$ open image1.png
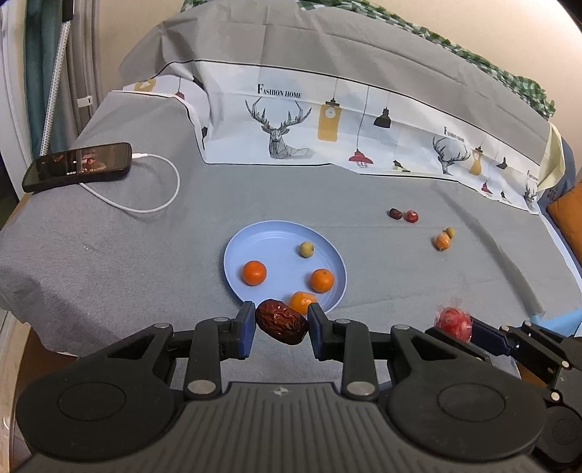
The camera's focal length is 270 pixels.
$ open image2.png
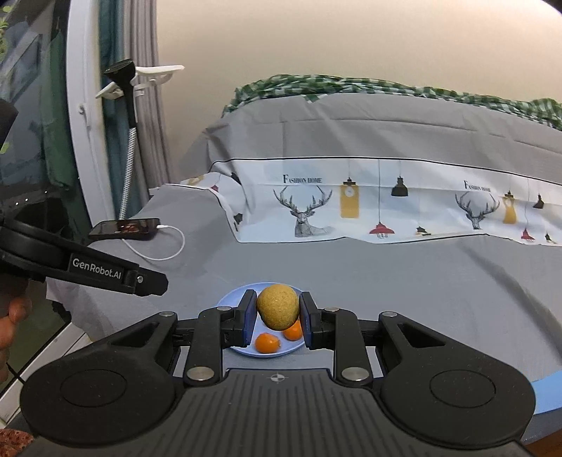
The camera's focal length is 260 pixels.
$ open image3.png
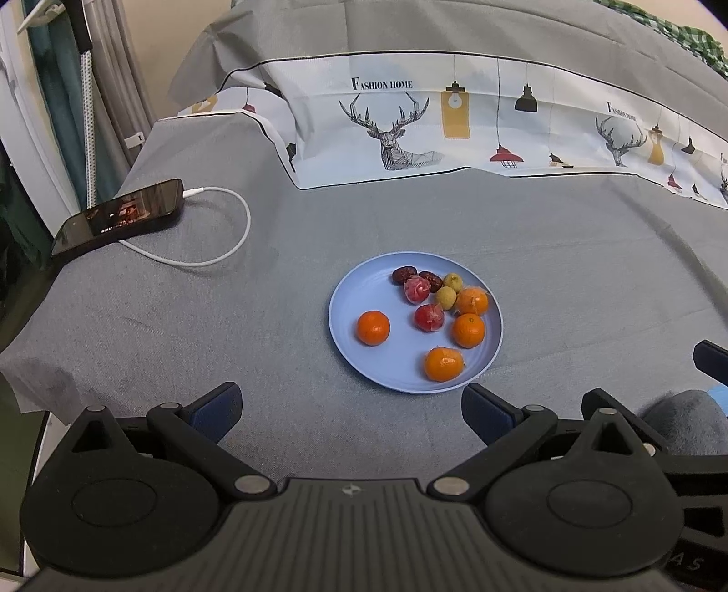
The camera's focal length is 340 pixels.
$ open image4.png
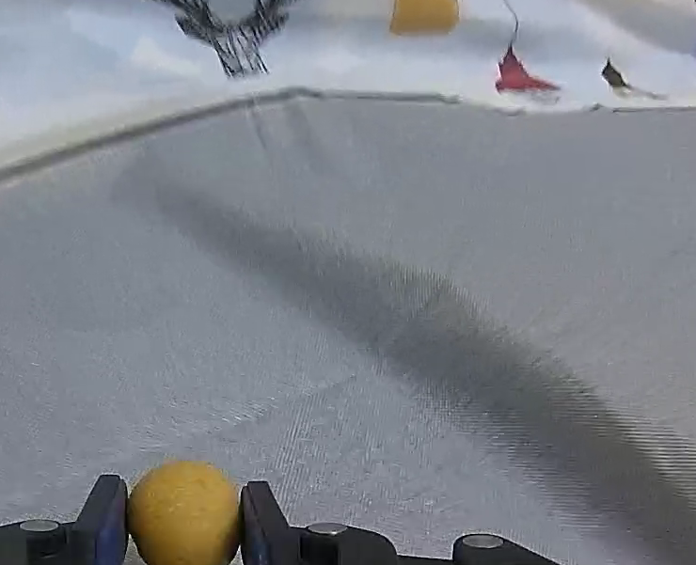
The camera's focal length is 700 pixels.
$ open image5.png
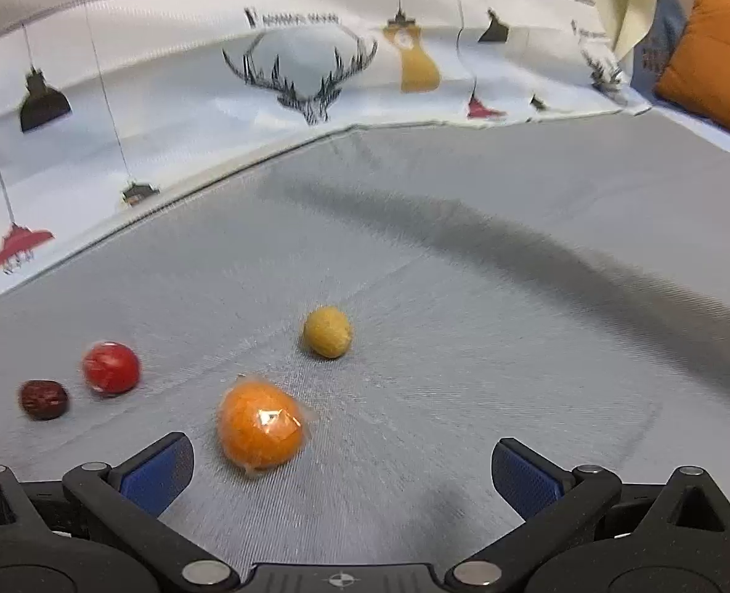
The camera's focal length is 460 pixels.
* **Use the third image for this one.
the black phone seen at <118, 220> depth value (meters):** 0.271
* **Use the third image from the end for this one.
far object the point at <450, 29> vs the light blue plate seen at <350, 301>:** point at <450, 29>
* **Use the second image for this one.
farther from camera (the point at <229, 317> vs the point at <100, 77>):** point at <100, 77>
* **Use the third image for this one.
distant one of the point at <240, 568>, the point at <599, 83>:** point at <599, 83>
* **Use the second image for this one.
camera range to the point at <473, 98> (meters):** 0.683
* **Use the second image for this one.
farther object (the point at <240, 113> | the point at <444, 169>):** point at <240, 113>
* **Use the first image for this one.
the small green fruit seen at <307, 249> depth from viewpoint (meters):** 0.458
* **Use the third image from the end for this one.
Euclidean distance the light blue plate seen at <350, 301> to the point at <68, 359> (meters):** 0.305
